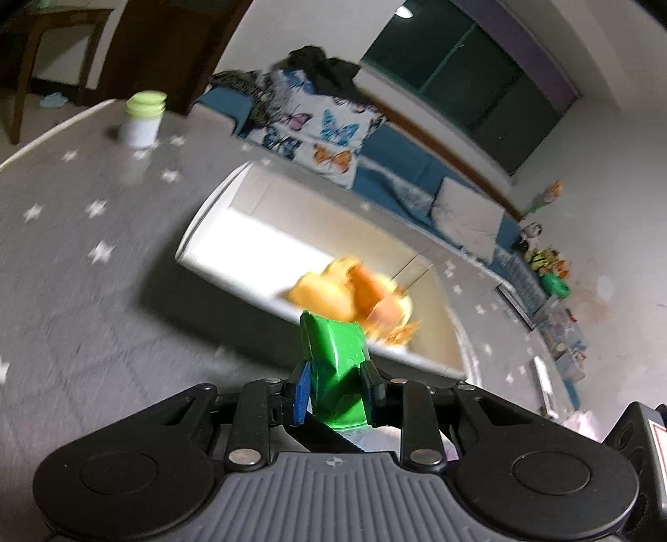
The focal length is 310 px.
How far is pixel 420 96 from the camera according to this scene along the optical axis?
2.238 metres

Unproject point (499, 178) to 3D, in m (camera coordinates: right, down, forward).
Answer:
(1.627, -1.145, 2.638)

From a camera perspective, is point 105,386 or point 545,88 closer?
point 105,386

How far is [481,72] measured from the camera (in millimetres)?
2040

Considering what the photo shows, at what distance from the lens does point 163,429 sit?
2.52 inches

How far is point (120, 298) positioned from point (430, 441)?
25.0cm

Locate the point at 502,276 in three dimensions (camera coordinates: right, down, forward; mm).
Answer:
(1275, -125, 2134)

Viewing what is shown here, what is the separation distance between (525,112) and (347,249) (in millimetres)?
3160

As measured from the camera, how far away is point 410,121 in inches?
80.79

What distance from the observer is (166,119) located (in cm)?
44.3

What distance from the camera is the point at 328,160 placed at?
1.505 meters

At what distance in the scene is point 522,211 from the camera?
2.562 m

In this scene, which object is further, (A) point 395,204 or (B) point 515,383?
(A) point 395,204

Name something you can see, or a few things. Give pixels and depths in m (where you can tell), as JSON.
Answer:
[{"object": "pale green lid", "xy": [146, 103], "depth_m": 0.309}, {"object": "white container", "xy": [217, 213]}, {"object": "green packet", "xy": [336, 367], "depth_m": 0.143}]

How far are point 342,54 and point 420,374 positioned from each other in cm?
195.1

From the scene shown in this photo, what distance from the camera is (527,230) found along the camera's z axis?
7.704ft

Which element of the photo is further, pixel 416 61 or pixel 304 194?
pixel 416 61

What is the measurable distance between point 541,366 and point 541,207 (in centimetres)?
248.2
